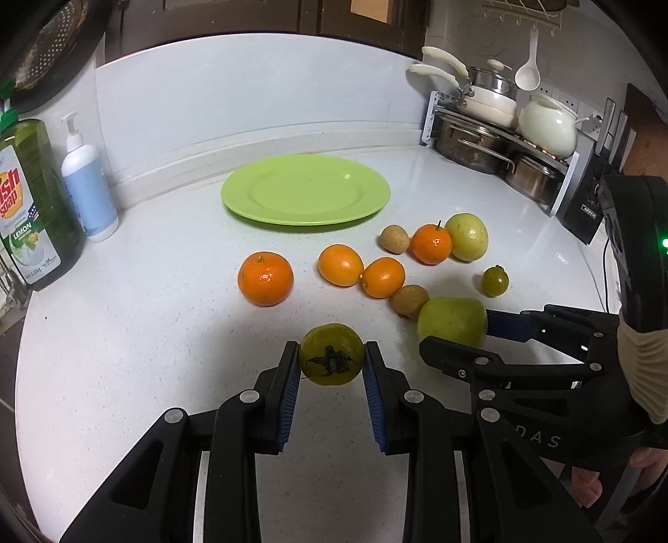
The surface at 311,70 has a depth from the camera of 34.6 centimetres.
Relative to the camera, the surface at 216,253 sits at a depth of 23.6 centimetres.
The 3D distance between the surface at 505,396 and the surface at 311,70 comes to 51.9 centimetres.
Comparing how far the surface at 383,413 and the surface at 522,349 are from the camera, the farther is the surface at 522,349.
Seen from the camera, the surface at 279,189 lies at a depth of 32.7 centimetres.
